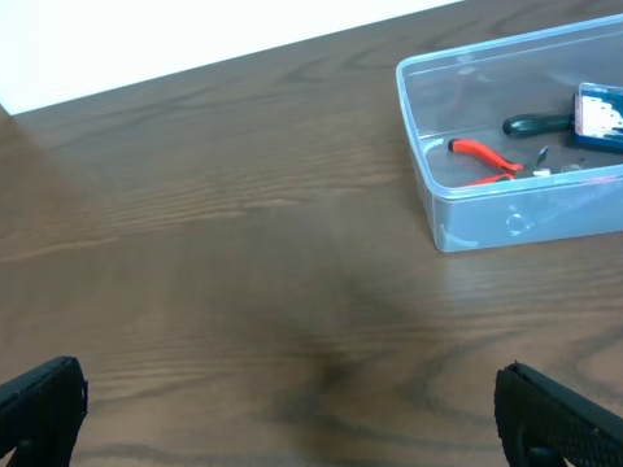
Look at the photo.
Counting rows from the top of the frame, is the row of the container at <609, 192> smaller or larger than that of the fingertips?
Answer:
Smaller.
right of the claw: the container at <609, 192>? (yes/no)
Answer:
Yes.
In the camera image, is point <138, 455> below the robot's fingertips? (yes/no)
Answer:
Yes.
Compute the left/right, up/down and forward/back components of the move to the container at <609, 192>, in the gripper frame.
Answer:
Right: 24.2 cm, then down: 3.9 cm, then forward: 22.9 cm.
